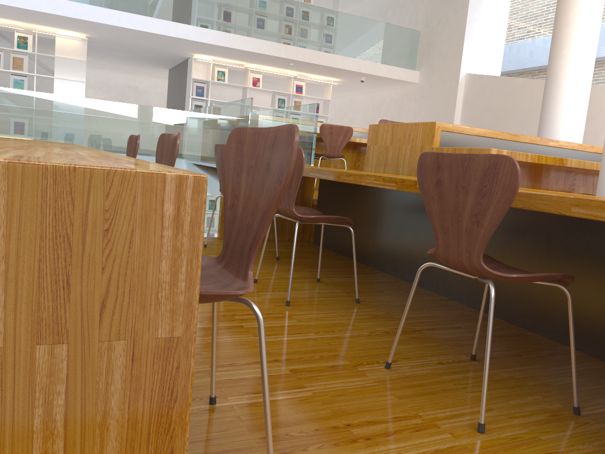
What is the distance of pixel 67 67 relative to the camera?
27.9 ft

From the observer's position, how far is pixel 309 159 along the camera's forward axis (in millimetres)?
4293

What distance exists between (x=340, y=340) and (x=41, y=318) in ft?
5.09

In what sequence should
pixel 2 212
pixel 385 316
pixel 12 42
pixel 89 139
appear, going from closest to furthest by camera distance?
pixel 2 212 < pixel 385 316 < pixel 89 139 < pixel 12 42

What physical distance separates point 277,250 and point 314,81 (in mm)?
7861

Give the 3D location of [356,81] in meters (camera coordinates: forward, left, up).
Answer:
(10.48, -1.08, 2.91)

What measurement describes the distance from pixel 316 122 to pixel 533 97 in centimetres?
490

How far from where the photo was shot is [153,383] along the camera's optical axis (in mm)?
485

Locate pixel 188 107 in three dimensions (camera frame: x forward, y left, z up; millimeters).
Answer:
(9481, 2058, 2154)

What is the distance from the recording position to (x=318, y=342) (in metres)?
1.86

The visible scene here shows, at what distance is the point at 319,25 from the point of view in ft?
29.9

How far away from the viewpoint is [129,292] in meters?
0.46

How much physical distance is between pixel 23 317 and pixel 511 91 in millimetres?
8704

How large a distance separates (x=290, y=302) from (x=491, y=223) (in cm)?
120

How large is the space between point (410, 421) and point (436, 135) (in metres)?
2.25

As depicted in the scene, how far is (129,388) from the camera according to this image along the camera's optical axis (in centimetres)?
48

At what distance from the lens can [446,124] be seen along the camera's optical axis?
3255mm

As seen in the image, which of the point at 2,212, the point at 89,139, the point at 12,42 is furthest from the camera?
the point at 12,42

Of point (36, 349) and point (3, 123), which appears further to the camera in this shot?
point (3, 123)

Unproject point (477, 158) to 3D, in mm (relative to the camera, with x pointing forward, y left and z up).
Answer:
(1348, -449, 176)

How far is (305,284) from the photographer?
273 centimetres

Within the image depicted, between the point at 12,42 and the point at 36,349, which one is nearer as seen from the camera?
the point at 36,349

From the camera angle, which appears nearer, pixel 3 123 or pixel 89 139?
pixel 3 123
